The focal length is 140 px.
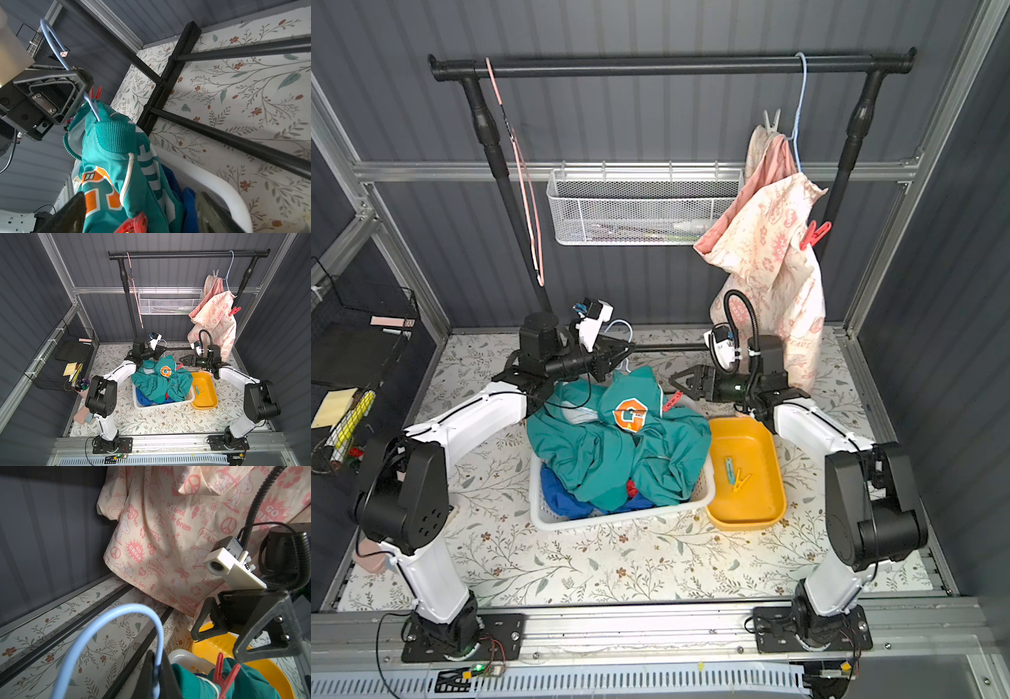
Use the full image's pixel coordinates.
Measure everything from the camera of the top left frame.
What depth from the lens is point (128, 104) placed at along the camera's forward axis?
0.581 meters

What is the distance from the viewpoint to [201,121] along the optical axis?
0.319m

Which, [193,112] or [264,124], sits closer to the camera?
[264,124]

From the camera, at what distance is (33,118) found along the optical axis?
0.521ft

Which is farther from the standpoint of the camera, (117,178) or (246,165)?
(246,165)

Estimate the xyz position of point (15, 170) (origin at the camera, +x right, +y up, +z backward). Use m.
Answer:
(-0.624, -0.227, -0.580)

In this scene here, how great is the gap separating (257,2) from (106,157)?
44.4cm

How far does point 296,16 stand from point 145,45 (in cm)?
58.0

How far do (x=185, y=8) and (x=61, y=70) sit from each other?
0.445m

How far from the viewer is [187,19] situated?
48.2cm

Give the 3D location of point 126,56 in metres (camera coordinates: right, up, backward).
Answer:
(-0.072, 0.135, -0.342)

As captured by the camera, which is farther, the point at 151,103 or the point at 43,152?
the point at 43,152

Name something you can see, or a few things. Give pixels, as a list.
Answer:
- red clothespin (98, 92)

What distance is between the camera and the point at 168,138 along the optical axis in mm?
359

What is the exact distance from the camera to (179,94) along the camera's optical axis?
396mm

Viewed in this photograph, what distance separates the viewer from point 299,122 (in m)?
0.215

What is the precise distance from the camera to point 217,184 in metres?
0.149

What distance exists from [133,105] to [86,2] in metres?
0.466
